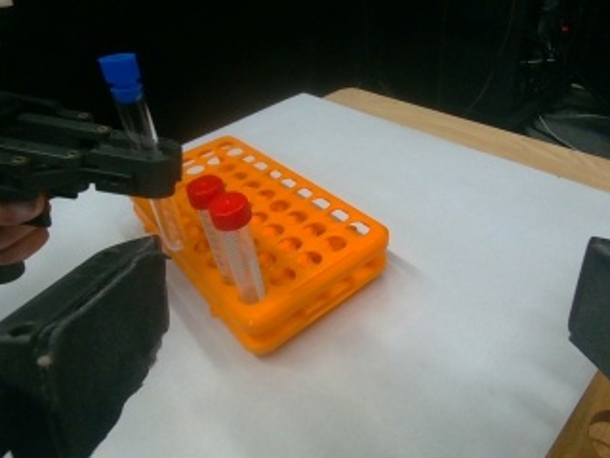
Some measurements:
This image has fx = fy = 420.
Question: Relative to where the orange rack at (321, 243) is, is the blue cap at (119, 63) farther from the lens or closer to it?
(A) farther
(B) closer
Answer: (B)

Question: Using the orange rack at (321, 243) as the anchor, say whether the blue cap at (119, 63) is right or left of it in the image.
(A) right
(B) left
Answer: (B)

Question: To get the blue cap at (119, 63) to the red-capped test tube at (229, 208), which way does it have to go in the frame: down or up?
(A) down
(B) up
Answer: (A)

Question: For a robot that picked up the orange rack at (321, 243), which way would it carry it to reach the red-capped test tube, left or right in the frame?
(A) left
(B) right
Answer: (A)

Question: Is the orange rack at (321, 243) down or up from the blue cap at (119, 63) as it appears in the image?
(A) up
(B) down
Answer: (B)

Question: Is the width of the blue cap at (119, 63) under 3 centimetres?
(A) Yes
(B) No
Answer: (A)

